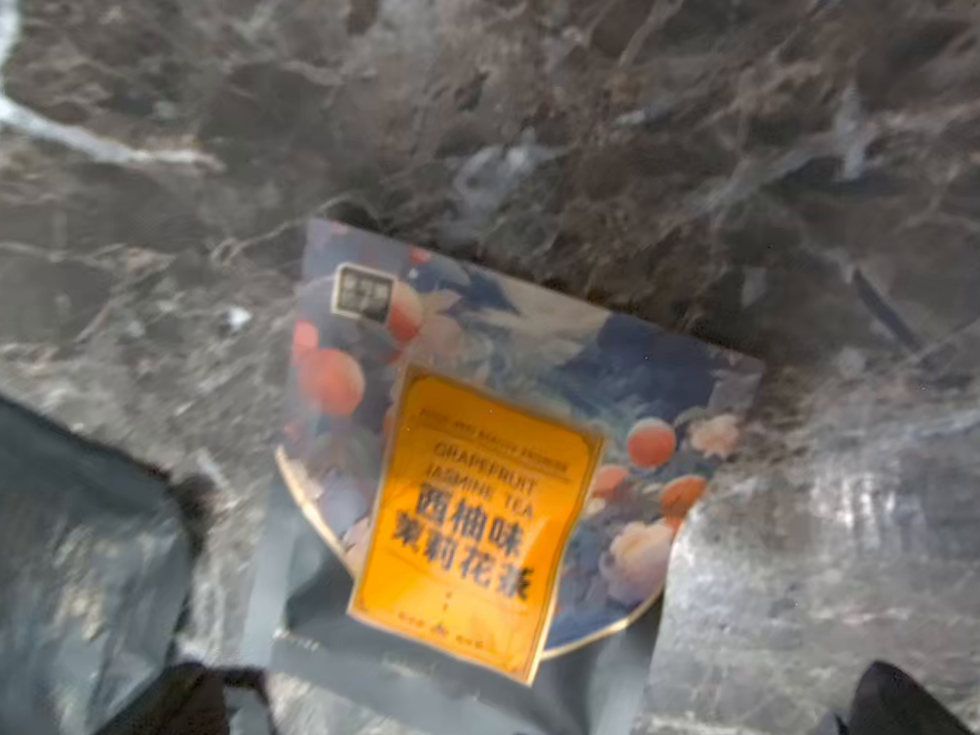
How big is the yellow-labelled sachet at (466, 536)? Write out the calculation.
Physical size ≈ 5.1 cm
Opposite edges: (435, 647), (505, 403)
Size in the image = √((505 − 435)² + (647 − 403)²) = 254 px
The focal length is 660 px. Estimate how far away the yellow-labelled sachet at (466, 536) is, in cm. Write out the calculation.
Depth = focal length × physical size / size in the image = 660 × 5.1 / 254 = 13.3 cm
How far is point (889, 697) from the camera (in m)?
0.080
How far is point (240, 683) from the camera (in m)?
0.144
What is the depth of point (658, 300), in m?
0.113
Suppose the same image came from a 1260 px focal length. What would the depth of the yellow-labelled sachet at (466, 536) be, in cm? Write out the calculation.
Depth = focal length × physical size / size in the image = 1260 × 5.1 / 254 = 25.3 cm
